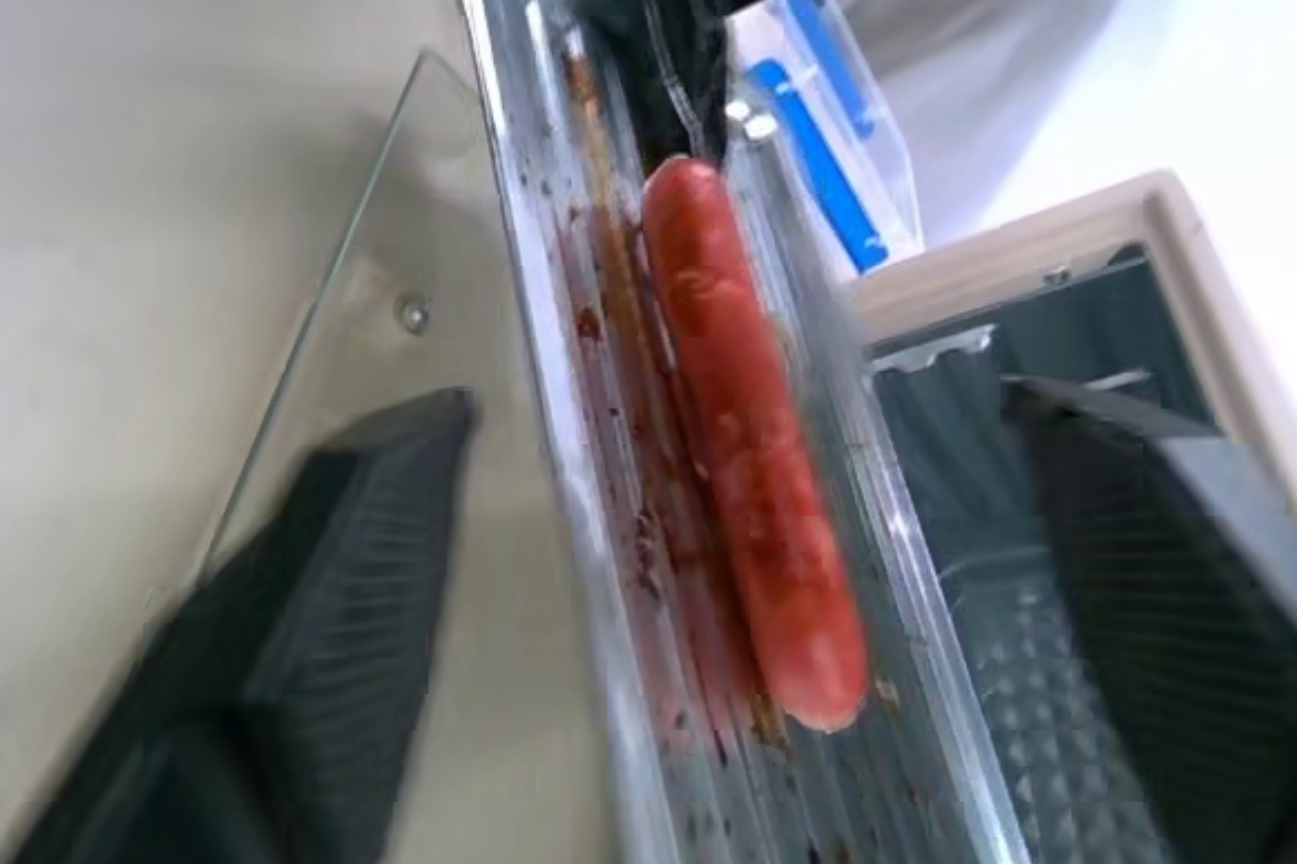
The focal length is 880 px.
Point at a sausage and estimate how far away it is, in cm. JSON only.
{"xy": [791, 577], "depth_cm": 13.9}
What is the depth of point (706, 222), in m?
0.17
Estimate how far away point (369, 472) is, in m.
0.07
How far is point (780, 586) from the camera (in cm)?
13.9
